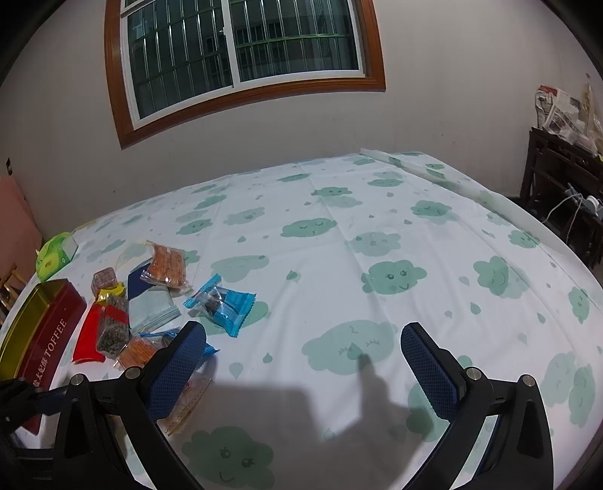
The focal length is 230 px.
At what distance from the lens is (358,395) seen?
0.127 m

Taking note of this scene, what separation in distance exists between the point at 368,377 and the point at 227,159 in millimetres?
1255

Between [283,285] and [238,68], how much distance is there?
131.8 cm

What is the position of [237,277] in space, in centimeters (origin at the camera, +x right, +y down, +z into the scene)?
(-7.0, 2.5, 23.9)

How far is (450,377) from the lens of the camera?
0.060 meters

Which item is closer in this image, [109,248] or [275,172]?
[109,248]

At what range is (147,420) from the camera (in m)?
0.041

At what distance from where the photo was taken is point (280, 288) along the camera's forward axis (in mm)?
219

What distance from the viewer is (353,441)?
0.102m

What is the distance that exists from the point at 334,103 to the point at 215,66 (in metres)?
0.755

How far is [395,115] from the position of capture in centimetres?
105.7

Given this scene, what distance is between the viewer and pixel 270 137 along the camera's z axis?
1.101m

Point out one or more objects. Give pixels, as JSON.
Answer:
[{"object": "dark wooden shelf", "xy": [558, 189]}]

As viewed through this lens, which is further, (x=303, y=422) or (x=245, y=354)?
(x=245, y=354)

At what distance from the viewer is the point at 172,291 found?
23.0cm

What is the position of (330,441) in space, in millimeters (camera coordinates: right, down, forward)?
(17, 111, 104)

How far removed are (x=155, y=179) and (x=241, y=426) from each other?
144.2cm

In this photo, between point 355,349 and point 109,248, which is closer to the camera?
point 355,349
